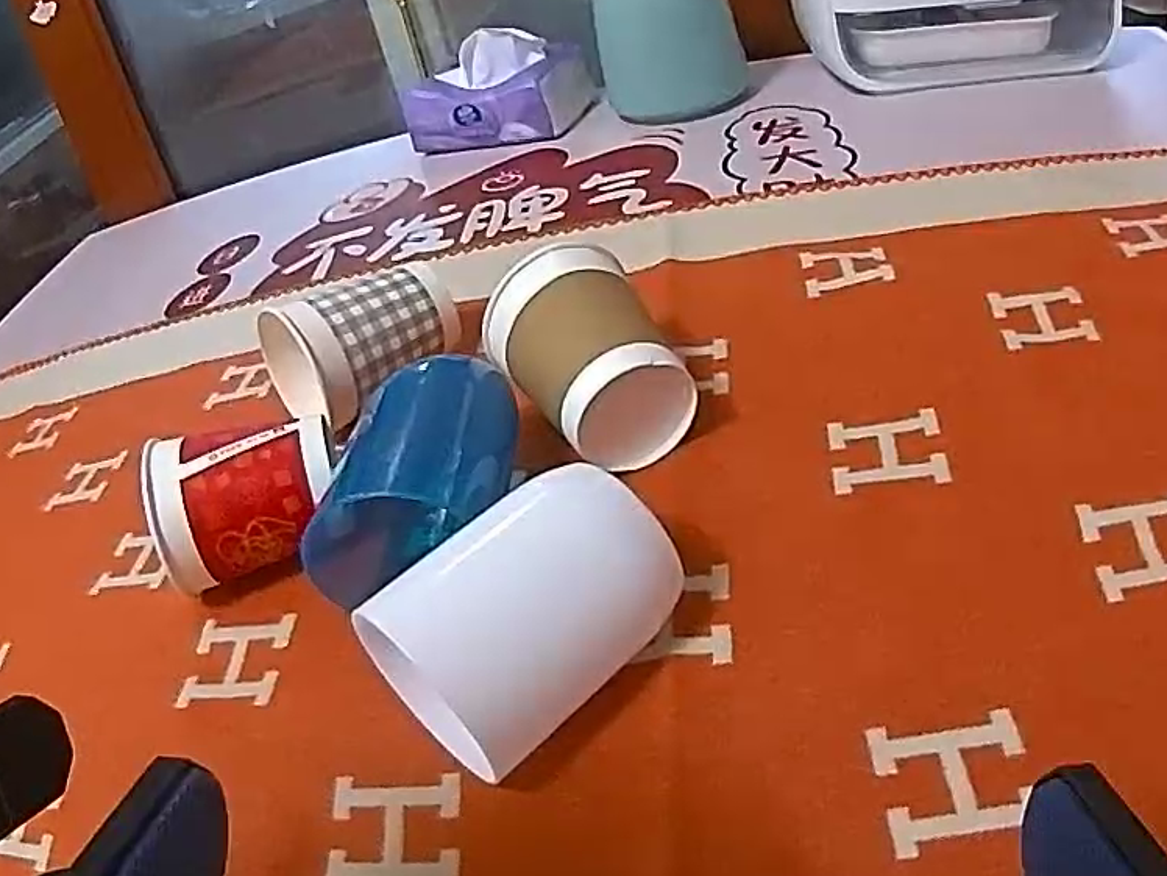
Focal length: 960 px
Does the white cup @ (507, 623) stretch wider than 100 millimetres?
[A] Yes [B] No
B

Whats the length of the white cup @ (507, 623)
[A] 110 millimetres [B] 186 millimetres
A

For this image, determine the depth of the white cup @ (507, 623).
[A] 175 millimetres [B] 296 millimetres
B

